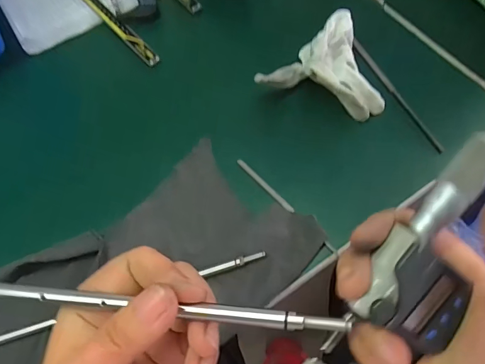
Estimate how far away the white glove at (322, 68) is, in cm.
39.4
